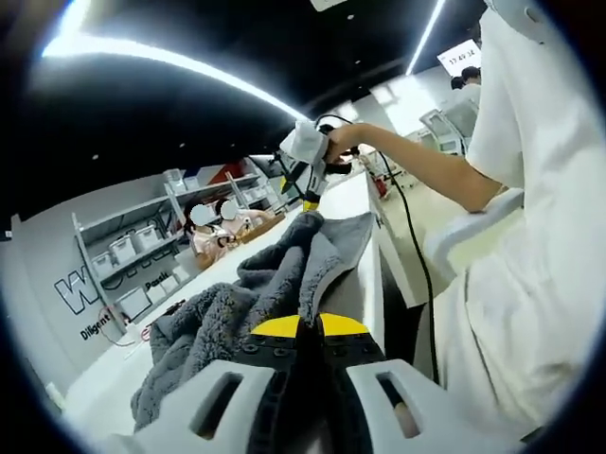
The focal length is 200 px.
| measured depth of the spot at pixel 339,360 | 6.5 centimeters |
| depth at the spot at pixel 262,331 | 8.6 centimeters |
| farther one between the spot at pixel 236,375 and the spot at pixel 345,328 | The spot at pixel 345,328 |
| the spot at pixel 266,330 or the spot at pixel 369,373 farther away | The spot at pixel 266,330 |
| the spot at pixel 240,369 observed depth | 5.4 centimeters |
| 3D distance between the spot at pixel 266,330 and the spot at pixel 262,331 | 0.2 centimeters |
